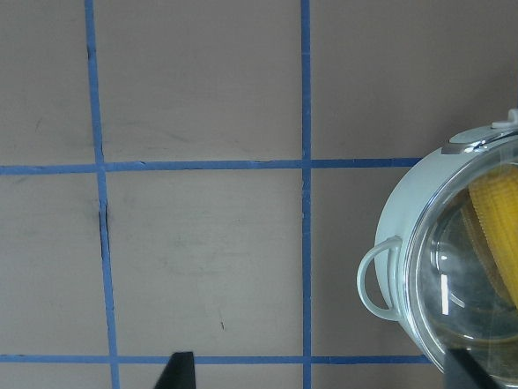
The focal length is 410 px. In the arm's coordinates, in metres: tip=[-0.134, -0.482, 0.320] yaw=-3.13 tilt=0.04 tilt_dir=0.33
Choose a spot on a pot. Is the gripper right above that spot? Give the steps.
Pot: at (467, 253)
Spot straight below the gripper: (305, 229)
Error right in the picture ≈ 0.172 m
Error up in the picture ≈ -0.020 m
Picture right, in the arm's axes = (cos(yaw), sin(yaw)) = (cos(-3.13), sin(-3.13)) = (-1.000, -0.012)
Picture up, in the arm's axes = (-sin(yaw), cos(yaw)) = (0.012, -1.000)
Move = error right × picture right + error up × picture up = 0.172 × (-1.000, -0.012) + (-0.020) × (0.012, -1.000) = (-0.172, 0.018) m
New position = tip + move = (-0.134, -0.482) + (-0.172, 0.018) = (-0.306, -0.464) m
Length of the move = √((-0.172)² + 0.018²) = 0.173 m
Lined up (within 0.02 m)? 0.173 ≥ 0.02, so no
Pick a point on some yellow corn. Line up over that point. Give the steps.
Yellow corn: at (499, 194)
Spot straight below the gripper: (305, 229)
Error right in the picture ≈ 0.177 m
Error up in the picture ≈ 0.047 m
Picture right, in the arm's axes = (cos(yaw), sin(yaw)) = (cos(-3.13), sin(-3.13)) = (-1.000, -0.012)
Picture up, in the arm's axes = (-sin(yaw), cos(yaw)) = (0.012, -1.000)
Move = error right × picture right + error up × picture up = 0.177 × (-1.000, -0.012) + 0.047 × (0.012, -1.000) = (-0.176, -0.049) m
New position = tip + move = (-0.134, -0.482) + (-0.176, -0.049) = (-0.310, -0.531) m
Length of the move = √((-0.176)² + (-0.049)²) = 0.183 m
Lined up before the move (within 0.02 m)? 0.183 ≥ 0.02, so no
